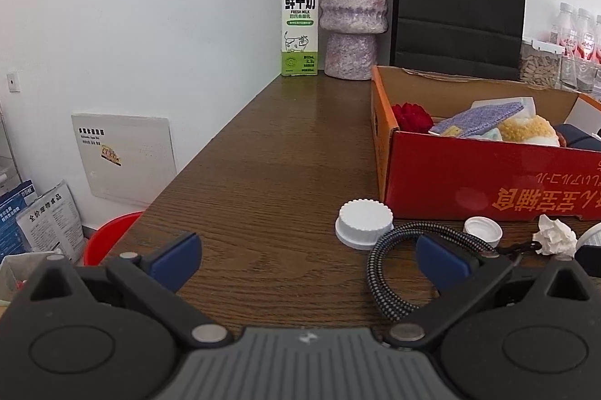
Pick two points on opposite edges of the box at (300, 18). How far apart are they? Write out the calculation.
True span: about 7.0 cm
Edge pixels: (282, 18), (318, 19)
Span in pixels = sqrt((318 - 282)^2 + (19 - 18)^2) = 36 px
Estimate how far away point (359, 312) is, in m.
0.173
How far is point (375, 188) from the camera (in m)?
0.295
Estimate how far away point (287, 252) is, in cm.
21.9
